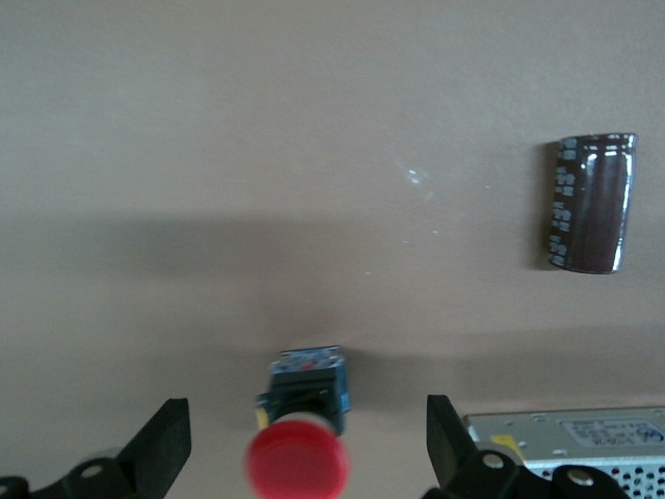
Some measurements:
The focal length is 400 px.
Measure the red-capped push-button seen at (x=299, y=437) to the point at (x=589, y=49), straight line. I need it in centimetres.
21.1 cm.
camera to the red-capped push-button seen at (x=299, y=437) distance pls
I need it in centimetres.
14.2 cm.
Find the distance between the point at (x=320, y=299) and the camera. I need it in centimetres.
21.1 cm.
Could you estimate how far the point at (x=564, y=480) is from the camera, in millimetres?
95 mm.
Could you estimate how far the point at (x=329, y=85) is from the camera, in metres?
0.190 m.
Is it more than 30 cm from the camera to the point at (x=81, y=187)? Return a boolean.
False
